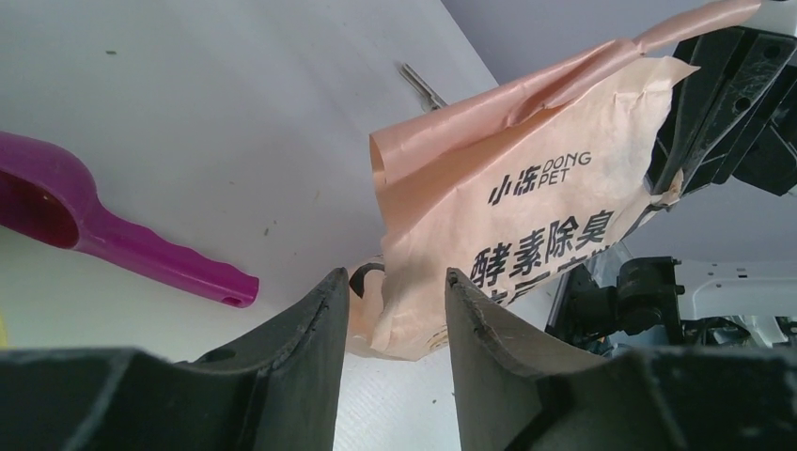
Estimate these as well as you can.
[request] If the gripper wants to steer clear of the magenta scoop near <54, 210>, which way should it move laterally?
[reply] right
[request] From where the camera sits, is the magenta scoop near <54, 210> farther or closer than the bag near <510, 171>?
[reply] farther
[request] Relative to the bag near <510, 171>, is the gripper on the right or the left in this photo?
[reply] left
